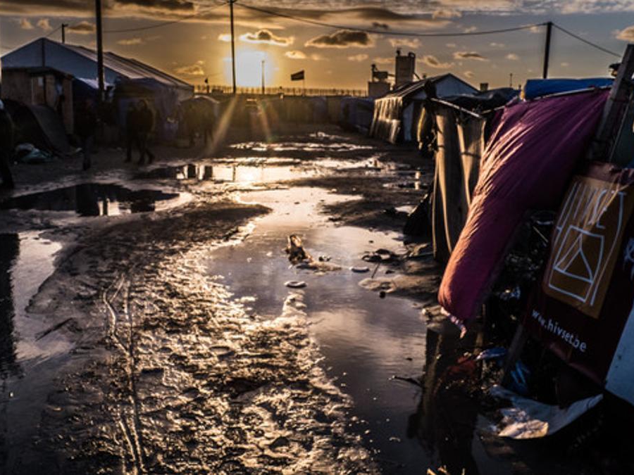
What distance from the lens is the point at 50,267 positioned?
23.9ft

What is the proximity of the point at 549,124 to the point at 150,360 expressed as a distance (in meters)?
3.28

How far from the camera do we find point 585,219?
3705mm

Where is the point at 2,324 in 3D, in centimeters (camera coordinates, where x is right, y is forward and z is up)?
(-275, 543, -76)

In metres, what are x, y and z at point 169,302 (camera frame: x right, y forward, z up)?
(-1.43, 6.08, -0.64)

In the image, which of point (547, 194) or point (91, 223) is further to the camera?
point (91, 223)

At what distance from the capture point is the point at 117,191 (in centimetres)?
1373

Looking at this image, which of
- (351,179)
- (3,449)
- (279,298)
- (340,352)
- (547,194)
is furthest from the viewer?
(351,179)

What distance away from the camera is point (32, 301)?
6035mm

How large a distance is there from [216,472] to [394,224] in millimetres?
7658

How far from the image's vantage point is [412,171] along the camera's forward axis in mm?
20208

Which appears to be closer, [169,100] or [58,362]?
[58,362]

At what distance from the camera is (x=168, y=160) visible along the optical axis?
22.3 m

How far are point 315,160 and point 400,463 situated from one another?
803 inches

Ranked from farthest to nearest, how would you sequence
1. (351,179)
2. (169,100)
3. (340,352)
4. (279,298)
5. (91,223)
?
(169,100)
(351,179)
(91,223)
(279,298)
(340,352)

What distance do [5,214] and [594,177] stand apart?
32.2ft

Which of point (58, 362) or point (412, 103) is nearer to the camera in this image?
point (58, 362)

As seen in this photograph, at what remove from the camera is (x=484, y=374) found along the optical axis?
179 inches

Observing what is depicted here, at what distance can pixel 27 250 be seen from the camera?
8.08 m

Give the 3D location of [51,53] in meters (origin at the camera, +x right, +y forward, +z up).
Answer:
(-16.90, 39.64, 11.76)

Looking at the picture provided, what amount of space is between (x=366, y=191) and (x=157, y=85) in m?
19.8

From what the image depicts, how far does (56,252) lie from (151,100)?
2449 cm

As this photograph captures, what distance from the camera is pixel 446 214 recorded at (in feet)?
24.1
